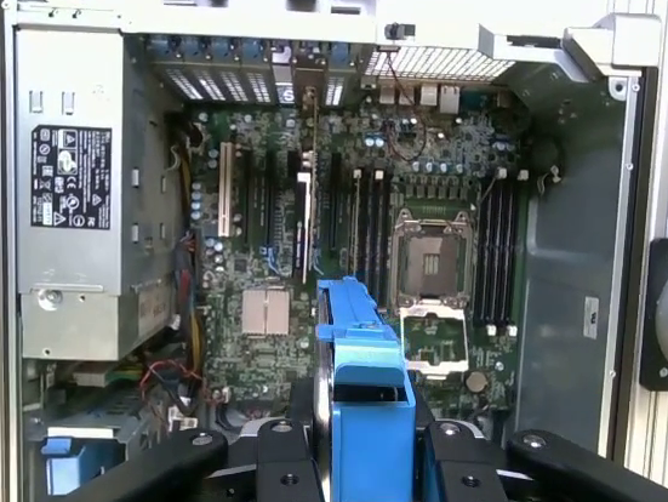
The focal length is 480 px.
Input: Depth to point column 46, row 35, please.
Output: 0.291 meters
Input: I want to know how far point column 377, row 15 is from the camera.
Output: 0.468 meters
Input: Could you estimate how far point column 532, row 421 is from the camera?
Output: 0.441 meters
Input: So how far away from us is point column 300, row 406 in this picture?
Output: 0.132 meters
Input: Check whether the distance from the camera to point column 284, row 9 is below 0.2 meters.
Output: No
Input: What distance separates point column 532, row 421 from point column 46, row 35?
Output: 0.487 meters
